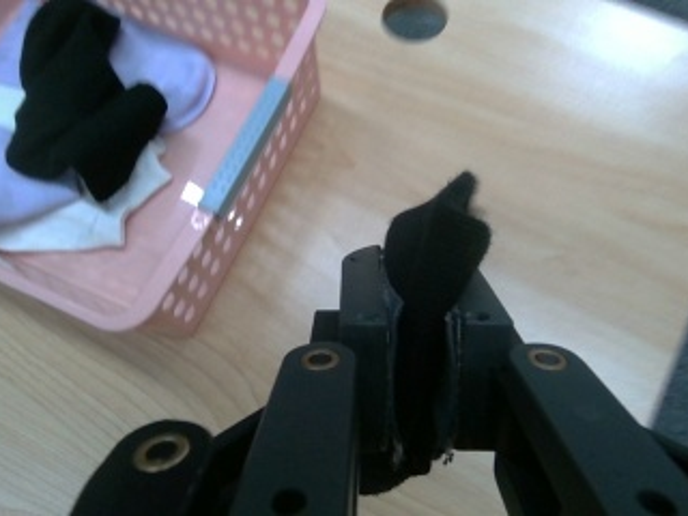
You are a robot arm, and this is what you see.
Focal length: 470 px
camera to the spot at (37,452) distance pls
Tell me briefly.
Looks like 27.4cm.
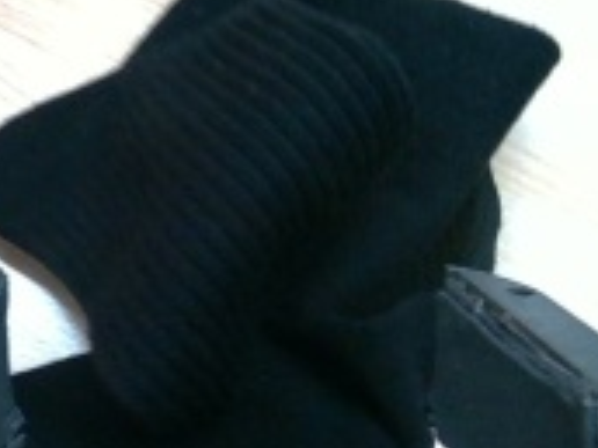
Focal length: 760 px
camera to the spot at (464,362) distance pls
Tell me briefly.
Looks like 9.8cm.
